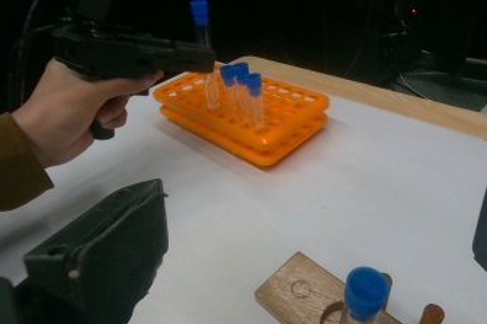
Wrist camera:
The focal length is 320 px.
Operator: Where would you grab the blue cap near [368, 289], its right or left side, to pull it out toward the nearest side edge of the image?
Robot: right
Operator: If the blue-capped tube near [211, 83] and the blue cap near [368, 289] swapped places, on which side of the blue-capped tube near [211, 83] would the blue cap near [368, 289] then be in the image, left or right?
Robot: left
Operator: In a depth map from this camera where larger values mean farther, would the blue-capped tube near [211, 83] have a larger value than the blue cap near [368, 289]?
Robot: yes
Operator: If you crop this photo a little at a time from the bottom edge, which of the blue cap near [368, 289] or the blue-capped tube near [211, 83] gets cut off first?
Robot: the blue cap
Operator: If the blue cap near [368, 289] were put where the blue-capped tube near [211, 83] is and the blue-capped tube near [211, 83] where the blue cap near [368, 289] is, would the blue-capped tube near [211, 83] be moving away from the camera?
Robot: no
